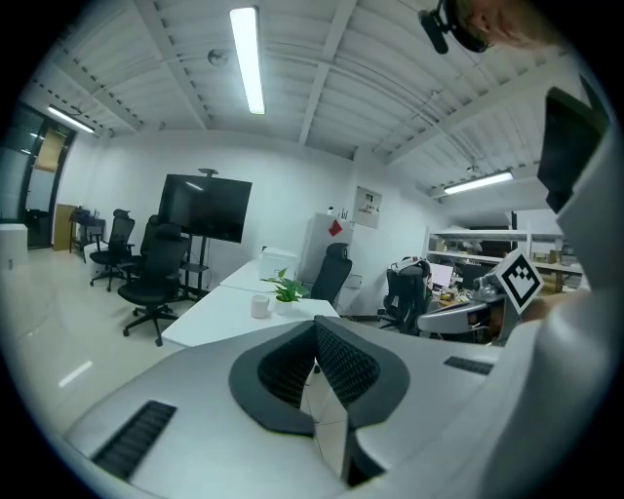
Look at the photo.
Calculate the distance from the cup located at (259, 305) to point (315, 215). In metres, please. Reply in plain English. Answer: 1.18 metres or so.
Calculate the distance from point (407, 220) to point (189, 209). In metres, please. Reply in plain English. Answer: 3.25 metres or so.
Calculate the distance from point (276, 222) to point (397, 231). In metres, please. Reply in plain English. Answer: 1.96 metres or so.
